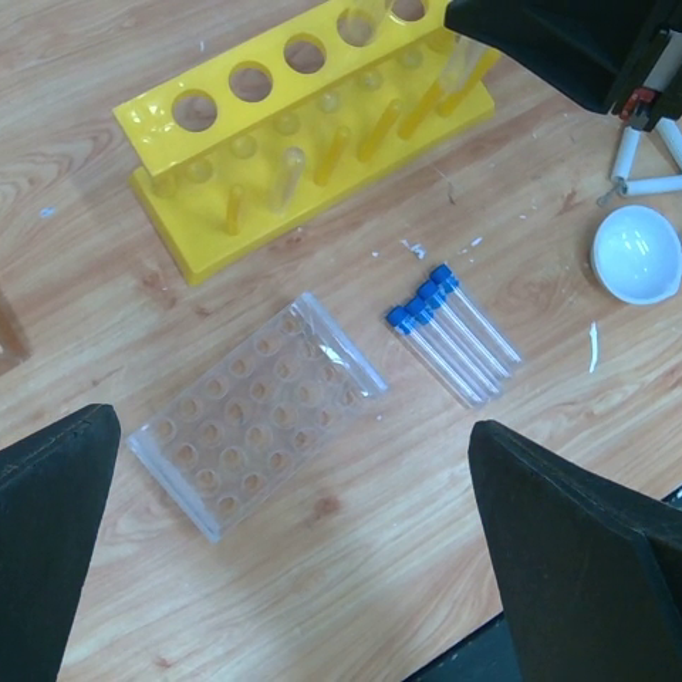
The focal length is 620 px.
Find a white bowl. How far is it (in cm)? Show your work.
Pixel: (635, 247)
Edges: (638, 206), (638, 304)
Span in pixels = 304 - 206 = 98 px
Real span: about 6.5 cm
Distance from the camera = focal length * real span / span in pixels = 620 * 6.5 / 98 = 41.1 cm
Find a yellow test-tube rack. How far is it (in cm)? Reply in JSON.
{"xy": [372, 121], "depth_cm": 35.2}
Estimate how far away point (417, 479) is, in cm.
38.5
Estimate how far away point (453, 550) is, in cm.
38.4
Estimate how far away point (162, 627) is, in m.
0.36
